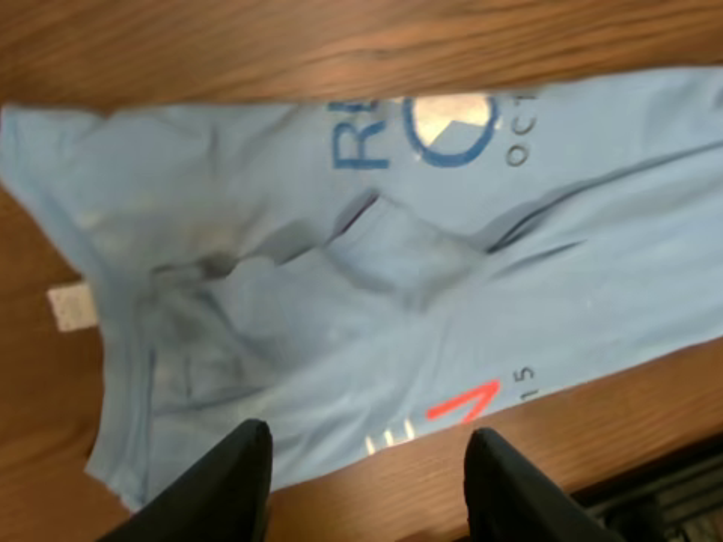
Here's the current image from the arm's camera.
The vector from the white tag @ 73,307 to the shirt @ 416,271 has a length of 20.7 cm.
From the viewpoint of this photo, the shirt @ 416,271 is 31.7 cm away.
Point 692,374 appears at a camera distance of 38.0 cm.
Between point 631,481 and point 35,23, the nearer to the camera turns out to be point 35,23.
